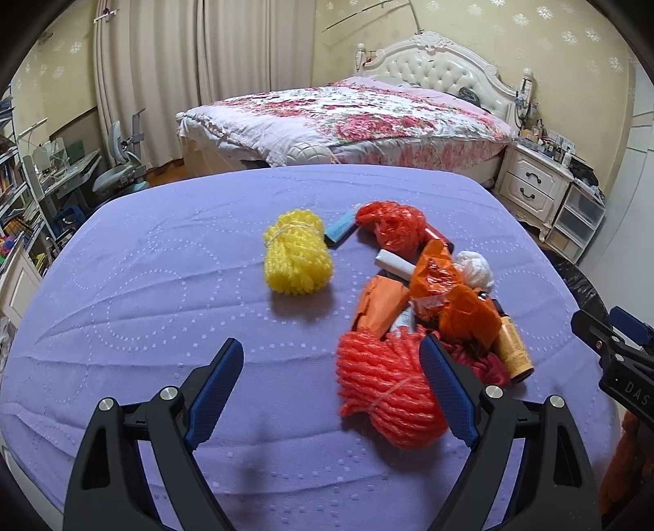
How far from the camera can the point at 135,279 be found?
20.4 cm

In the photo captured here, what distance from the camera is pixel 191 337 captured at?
0.542ft

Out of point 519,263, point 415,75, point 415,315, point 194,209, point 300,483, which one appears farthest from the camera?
point 415,75

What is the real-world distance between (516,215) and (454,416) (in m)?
1.926

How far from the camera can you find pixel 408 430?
9.2 cm

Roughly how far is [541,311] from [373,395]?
0.205 meters

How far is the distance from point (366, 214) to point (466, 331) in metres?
0.142

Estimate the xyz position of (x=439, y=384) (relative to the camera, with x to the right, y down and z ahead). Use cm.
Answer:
(4.4, 4.4, 8.7)

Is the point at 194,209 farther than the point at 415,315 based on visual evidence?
Yes

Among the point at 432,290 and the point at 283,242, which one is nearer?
the point at 432,290

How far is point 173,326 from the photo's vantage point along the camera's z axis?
170mm

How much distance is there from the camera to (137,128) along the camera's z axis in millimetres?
1325

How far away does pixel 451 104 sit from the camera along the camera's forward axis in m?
1.276

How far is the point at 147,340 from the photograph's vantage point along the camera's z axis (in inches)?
6.25

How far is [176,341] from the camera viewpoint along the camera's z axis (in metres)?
0.161

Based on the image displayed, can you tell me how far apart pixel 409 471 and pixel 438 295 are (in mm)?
112

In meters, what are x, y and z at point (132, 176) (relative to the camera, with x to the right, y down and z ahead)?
(-1.596, -0.793, 1.432)

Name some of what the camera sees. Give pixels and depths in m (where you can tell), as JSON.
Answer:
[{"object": "yellow foam net", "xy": [296, 257]}, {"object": "white tube", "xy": [395, 264], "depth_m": 0.198}, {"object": "red bag", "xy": [390, 223], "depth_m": 0.208}, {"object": "red foam net", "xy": [384, 388]}, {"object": "small brown bottle", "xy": [516, 351], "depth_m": 0.137}, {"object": "white paper wad", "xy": [476, 270], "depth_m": 0.169}]
